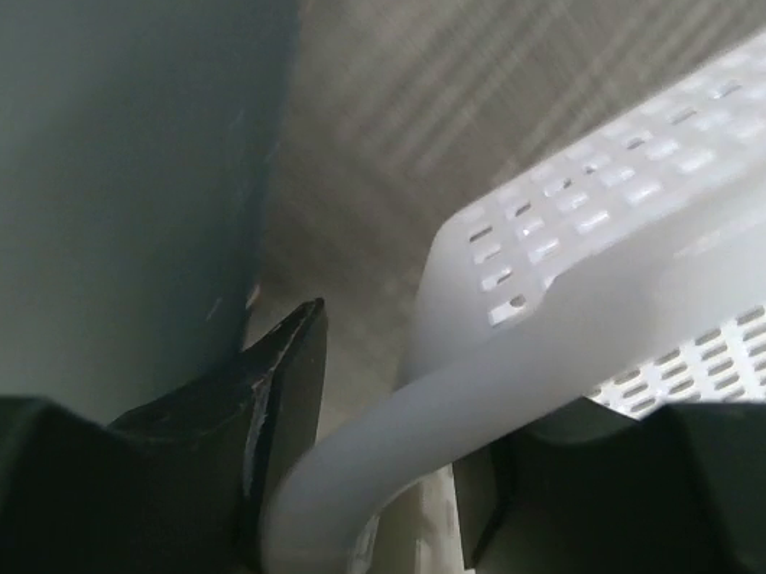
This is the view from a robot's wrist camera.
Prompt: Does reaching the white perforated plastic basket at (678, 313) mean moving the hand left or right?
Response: Right.

